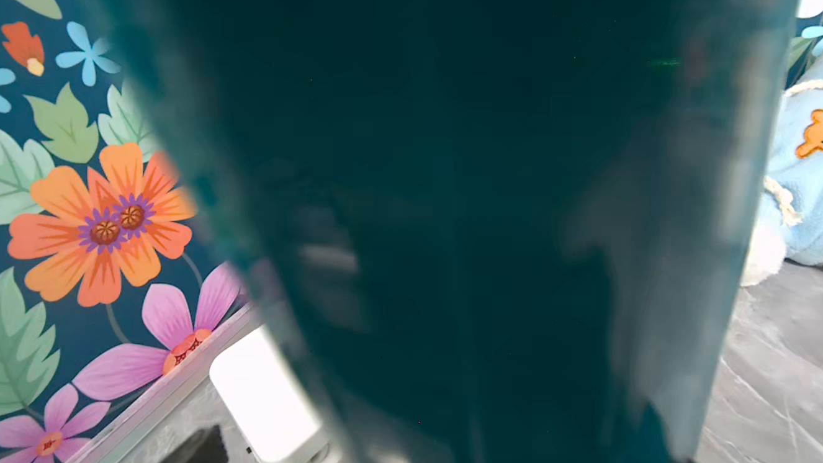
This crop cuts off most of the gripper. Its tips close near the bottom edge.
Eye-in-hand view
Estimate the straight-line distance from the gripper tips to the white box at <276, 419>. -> 11.9 centimetres
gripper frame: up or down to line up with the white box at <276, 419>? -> down
